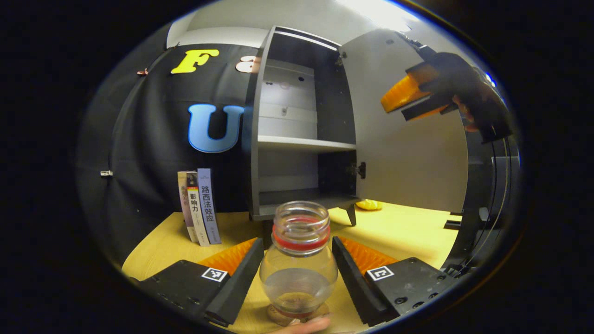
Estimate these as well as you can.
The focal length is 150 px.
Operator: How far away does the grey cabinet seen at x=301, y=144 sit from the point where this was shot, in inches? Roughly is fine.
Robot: about 15 inches
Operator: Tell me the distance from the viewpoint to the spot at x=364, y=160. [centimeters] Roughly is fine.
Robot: about 47 centimeters
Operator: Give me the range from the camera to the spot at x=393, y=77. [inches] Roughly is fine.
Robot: about 12 inches
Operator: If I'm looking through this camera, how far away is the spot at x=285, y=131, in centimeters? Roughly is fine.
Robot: about 68 centimeters
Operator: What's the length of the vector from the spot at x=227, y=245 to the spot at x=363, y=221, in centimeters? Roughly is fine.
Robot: about 57 centimeters
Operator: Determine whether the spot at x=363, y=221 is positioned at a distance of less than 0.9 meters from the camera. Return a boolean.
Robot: true
